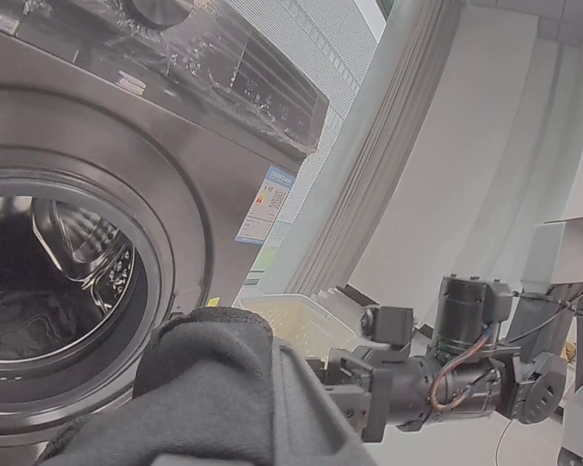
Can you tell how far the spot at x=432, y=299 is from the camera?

~2.34 m

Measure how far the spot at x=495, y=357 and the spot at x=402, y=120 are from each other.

~2.06 m

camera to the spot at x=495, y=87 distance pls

~2.10 m

